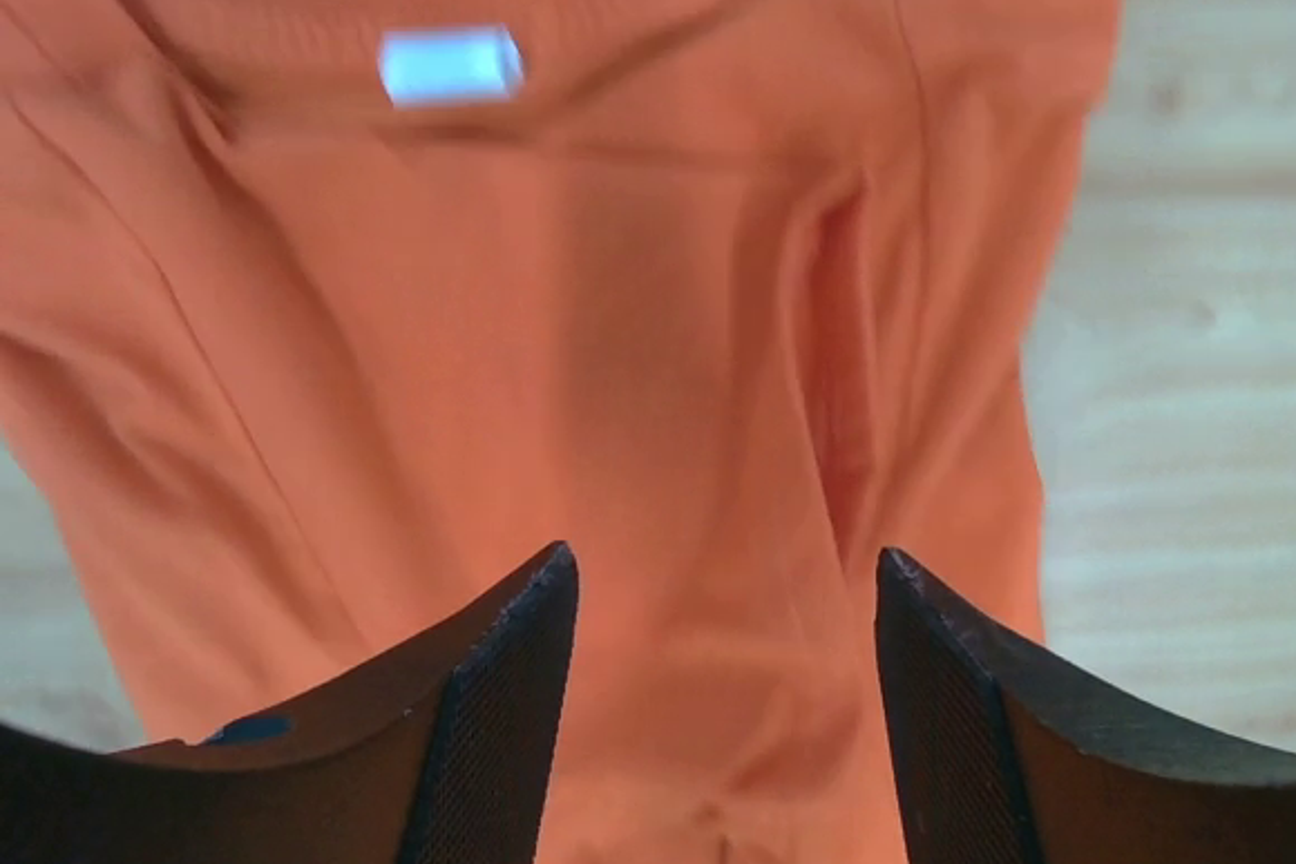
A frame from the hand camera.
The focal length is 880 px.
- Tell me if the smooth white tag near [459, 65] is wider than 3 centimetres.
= No.
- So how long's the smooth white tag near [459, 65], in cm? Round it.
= 3
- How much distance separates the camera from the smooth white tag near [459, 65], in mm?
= 174
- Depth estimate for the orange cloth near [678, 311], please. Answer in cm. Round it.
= 20
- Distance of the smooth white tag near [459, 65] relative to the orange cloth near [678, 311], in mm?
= 68
